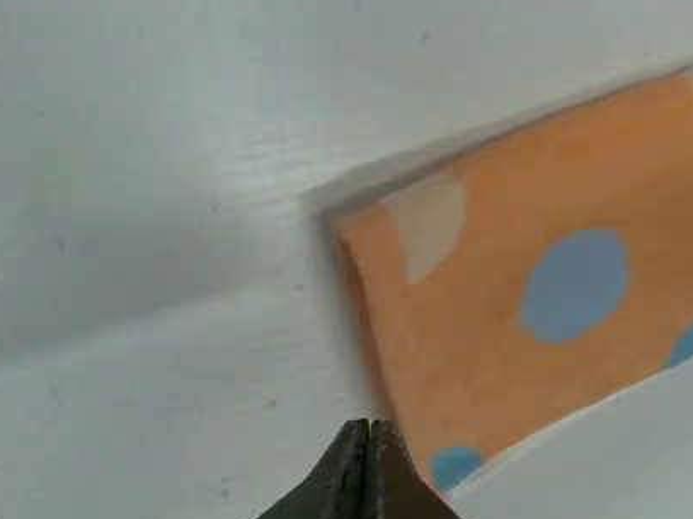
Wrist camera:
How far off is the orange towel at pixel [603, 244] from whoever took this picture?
9.1 inches.
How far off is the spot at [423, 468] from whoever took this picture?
9.3 inches.
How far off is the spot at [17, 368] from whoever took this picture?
7.1 inches.
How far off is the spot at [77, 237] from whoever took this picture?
6.8 inches.
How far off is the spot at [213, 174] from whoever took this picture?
7.1 inches.
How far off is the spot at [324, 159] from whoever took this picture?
7.4 inches.
